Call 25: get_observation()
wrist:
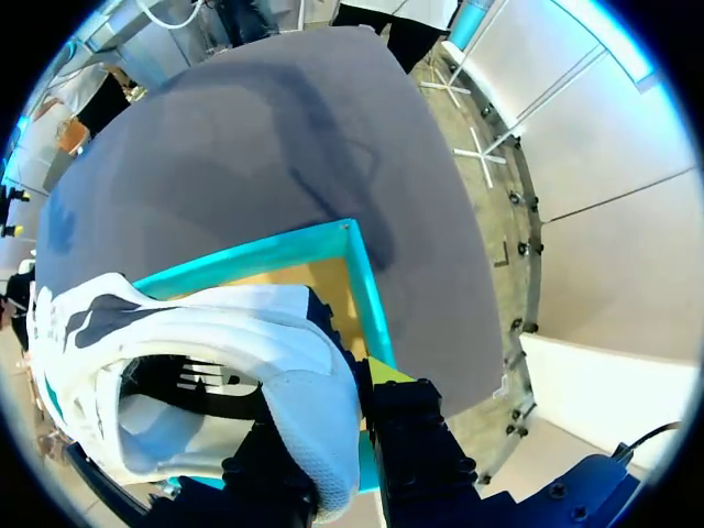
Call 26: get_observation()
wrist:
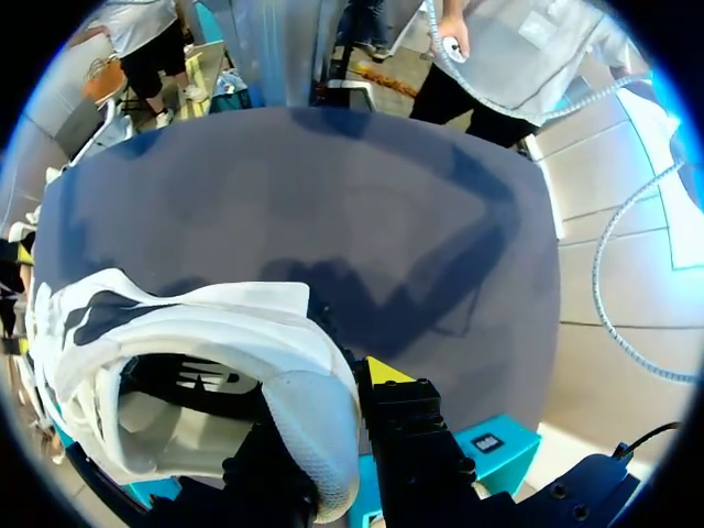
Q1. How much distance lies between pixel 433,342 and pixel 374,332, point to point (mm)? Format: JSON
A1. {"estimate_mm": 108}

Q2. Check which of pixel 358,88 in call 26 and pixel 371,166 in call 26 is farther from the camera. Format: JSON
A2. {"estimate": "pixel 358,88 in call 26"}

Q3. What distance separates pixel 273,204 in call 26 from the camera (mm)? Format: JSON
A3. {"estimate_mm": 333}

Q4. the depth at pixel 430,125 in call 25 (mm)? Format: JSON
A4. {"estimate_mm": 369}

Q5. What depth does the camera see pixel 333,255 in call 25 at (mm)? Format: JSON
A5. {"estimate_mm": 317}

